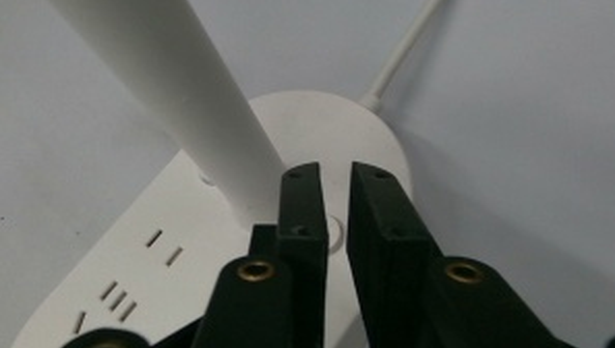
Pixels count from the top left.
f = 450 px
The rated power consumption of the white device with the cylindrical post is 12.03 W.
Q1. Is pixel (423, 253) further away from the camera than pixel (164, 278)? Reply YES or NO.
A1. NO

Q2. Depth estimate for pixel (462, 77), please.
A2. That's 20.1 cm.

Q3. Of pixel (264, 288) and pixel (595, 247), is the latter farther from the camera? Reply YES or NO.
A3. YES

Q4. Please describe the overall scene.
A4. A white device with a flat base and a thick cylindrical post rests on a plain, pale grey surface. A white cable extends from the rounded end of the base, and several narrow slots are visible on its other side. Black gripper jaws with brass-coloured fittings appear in the foreground.

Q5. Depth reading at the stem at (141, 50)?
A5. Roughly 8.6 cm from the viewpoint.

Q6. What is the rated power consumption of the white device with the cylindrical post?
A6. The rated power consumption of the white device is 12.03 W.

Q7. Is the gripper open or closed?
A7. The gripper is slightly open, with a narrow gap between its two jaws.

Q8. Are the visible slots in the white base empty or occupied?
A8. The visible slots in the white base are empty.

